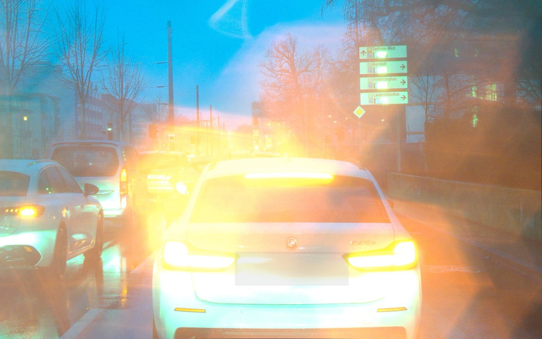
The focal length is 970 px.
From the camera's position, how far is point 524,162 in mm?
20608

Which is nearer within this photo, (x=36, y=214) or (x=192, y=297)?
(x=192, y=297)

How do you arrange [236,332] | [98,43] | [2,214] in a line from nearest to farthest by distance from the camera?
[236,332] → [2,214] → [98,43]

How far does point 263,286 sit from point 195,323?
0.47 meters

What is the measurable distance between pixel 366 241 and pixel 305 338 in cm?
69

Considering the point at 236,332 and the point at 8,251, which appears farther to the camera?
the point at 8,251

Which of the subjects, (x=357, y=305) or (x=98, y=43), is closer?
(x=357, y=305)

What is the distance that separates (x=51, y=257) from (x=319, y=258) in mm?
5503

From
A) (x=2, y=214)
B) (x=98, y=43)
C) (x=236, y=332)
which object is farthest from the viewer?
(x=98, y=43)

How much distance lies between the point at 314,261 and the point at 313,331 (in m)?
0.42

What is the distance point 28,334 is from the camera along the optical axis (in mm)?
10531

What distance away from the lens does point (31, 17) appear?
80.1ft

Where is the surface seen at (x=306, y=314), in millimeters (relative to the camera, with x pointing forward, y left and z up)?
(5854, -224, -892)

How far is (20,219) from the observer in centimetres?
1055

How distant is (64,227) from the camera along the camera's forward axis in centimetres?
1076

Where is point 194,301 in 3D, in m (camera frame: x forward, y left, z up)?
(5.87, 0.45, -0.82)

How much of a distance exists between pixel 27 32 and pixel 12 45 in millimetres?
662

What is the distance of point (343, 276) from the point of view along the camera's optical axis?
233 inches

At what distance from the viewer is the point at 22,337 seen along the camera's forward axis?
34.1 feet

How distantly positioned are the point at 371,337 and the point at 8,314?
5.83 meters

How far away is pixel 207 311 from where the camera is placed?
19.1 feet

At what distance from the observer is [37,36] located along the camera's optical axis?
979 inches

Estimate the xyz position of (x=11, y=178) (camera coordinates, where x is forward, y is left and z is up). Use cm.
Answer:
(1059, 283, -13)
